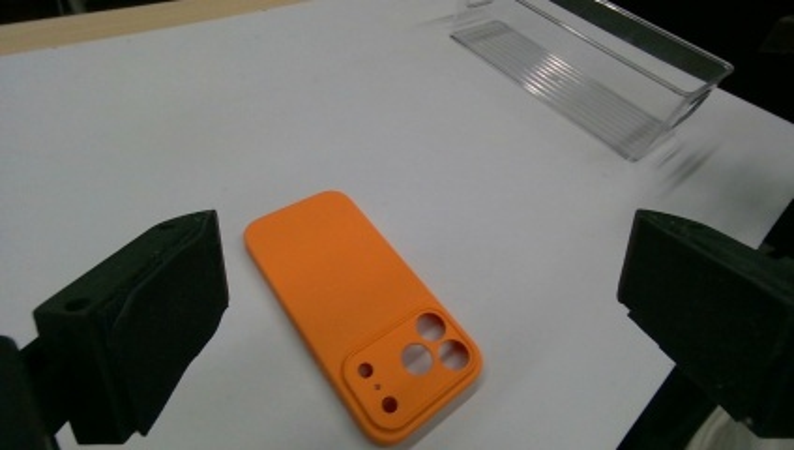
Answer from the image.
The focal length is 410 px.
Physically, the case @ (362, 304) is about 15.3 cm in length.
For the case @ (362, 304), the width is 7.6 cm.
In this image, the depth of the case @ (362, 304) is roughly 23.0 cm.
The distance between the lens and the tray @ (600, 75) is 40.0 cm.
